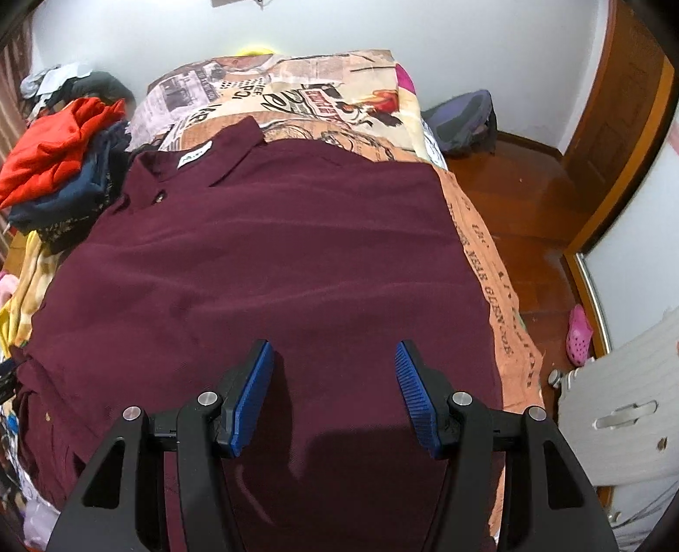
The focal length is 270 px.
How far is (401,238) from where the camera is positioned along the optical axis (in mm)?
180

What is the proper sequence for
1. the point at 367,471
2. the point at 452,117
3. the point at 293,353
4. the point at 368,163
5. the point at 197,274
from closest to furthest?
the point at 367,471, the point at 293,353, the point at 197,274, the point at 368,163, the point at 452,117

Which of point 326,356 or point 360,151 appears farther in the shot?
point 360,151

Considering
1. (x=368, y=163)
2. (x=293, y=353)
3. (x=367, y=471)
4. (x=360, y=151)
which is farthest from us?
(x=360, y=151)

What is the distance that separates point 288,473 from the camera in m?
0.091

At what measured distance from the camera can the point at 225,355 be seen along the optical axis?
12.0 cm

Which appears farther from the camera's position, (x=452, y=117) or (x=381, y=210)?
(x=452, y=117)

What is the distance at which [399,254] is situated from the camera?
17.4 cm

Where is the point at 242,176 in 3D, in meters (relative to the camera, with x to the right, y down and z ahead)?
(-0.093, -0.096, 0.234)

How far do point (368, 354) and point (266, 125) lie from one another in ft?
1.029

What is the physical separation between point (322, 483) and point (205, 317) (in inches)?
4.04

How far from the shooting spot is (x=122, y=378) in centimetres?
10.4

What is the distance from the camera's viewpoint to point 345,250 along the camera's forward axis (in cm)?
17.0

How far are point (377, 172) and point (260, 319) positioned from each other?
0.160 m

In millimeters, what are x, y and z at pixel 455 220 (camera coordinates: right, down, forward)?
(121, -58, 256)

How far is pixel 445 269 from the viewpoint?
169 millimetres

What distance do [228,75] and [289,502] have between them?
0.858m

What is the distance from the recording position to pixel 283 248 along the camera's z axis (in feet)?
0.545

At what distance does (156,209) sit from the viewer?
21.9 centimetres

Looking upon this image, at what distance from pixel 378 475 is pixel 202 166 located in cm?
31.3

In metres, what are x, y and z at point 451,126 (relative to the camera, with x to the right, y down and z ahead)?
(0.567, -0.751, 1.117)

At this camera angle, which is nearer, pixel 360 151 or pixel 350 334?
pixel 350 334

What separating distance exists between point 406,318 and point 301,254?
0.244ft
